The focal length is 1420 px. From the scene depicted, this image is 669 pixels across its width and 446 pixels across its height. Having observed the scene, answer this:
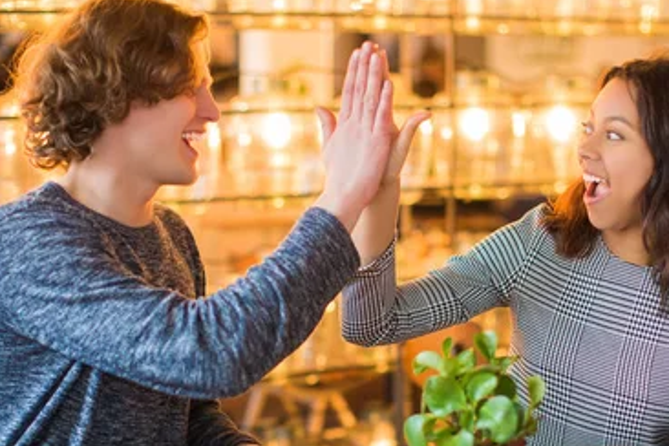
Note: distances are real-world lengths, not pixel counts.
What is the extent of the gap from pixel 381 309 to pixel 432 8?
2.54m

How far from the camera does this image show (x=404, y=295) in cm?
232

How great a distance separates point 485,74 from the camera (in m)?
4.88

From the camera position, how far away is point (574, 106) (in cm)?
503

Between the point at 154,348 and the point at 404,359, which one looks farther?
the point at 404,359

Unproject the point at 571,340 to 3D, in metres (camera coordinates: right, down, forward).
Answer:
(0.38, 0.19, 2.25)

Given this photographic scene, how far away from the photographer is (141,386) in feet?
6.62

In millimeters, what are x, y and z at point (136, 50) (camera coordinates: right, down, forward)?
(-287, -250, 2078)

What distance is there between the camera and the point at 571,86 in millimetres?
5063

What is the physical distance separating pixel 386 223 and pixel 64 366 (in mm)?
531

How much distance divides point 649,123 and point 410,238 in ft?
8.68

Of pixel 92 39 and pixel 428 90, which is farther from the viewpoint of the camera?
pixel 428 90

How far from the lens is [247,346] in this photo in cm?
180

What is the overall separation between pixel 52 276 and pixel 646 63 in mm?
1013

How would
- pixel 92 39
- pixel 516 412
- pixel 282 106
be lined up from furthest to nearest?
1. pixel 282 106
2. pixel 92 39
3. pixel 516 412

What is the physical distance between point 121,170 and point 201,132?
6.0 inches

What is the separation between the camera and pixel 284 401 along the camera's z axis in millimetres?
4896

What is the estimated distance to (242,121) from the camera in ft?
14.3

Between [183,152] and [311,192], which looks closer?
[183,152]

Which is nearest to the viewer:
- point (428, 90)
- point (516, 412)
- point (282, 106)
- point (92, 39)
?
point (516, 412)

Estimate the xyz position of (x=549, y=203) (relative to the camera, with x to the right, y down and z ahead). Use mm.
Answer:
(372, -33, 2453)

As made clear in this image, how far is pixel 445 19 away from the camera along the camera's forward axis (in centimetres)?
464

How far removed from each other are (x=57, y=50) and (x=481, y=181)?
9.34 feet
